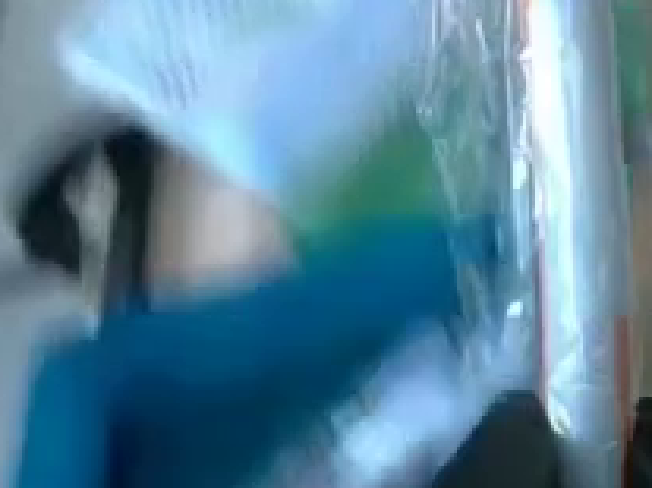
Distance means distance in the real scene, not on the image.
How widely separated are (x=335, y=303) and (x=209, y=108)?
0.141 m

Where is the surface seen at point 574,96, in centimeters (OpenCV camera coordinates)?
(2.6, -1.5, 10.3)

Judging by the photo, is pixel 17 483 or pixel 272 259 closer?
pixel 17 483

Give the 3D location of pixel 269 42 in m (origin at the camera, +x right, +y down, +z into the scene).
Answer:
(-0.029, -0.113, 0.590)

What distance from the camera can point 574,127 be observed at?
10.2cm

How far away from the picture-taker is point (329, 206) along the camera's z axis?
0.520 metres

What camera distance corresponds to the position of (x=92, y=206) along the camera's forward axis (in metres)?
0.613

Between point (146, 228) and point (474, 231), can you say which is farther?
point (146, 228)

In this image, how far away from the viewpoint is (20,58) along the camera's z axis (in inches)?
105.77

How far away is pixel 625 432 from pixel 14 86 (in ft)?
8.793

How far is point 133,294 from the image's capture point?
575mm

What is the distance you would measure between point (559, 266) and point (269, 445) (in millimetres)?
390

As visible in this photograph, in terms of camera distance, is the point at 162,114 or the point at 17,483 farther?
the point at 162,114

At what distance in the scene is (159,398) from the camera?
1.686 feet

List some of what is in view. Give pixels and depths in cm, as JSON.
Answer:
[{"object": "wrapped toothbrush", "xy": [549, 184], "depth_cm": 10.2}]

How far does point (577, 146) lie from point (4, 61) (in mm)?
2768

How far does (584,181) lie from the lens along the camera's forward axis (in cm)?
10.1

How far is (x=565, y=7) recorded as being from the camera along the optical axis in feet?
0.346
